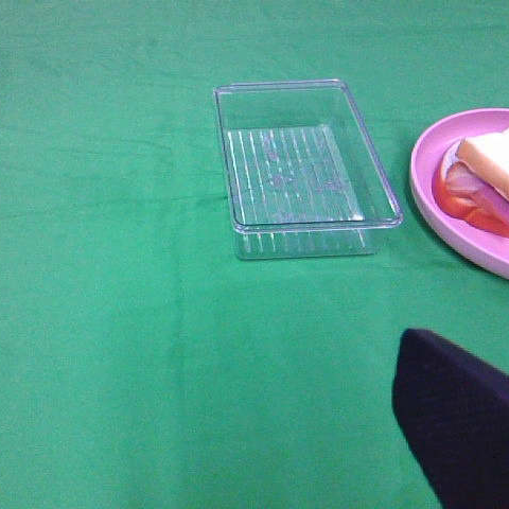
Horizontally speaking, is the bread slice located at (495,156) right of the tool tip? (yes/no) yes
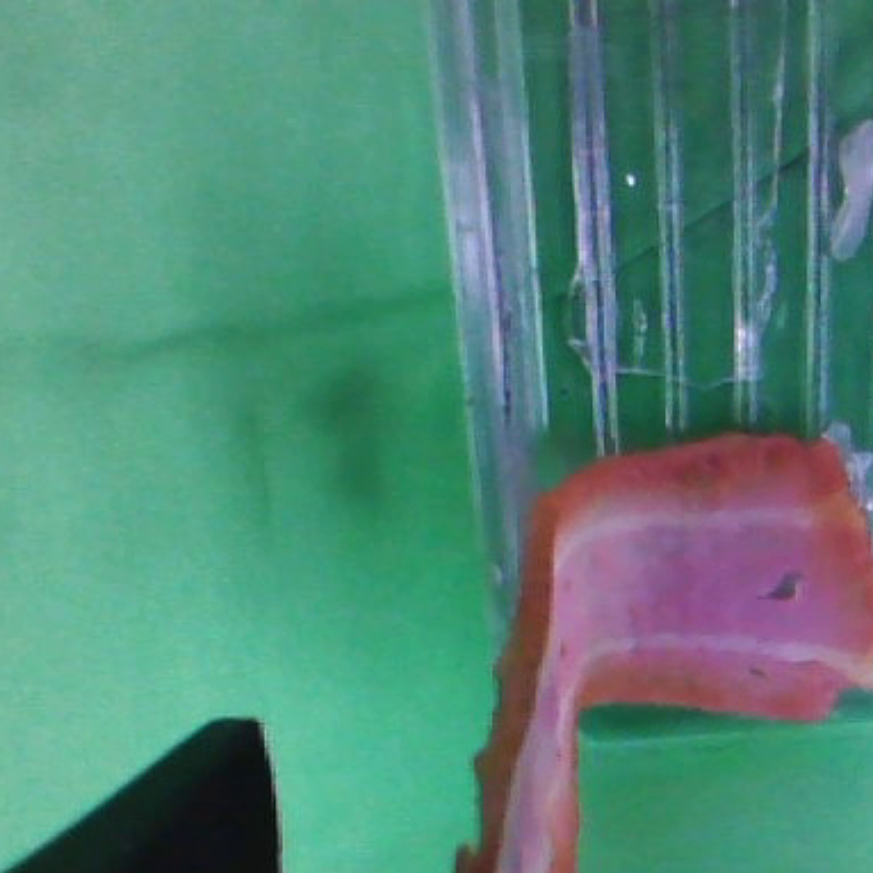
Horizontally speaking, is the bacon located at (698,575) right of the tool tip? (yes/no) yes
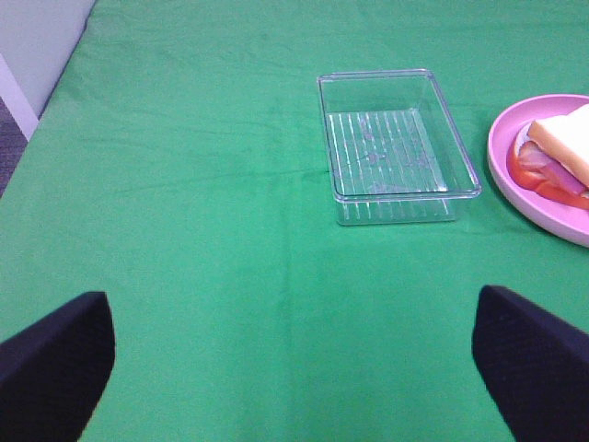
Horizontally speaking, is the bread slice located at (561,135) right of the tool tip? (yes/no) yes
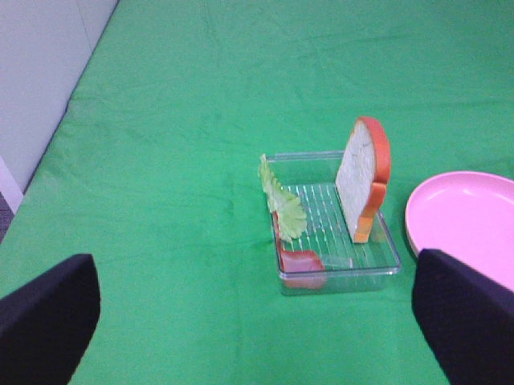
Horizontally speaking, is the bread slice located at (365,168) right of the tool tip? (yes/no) yes
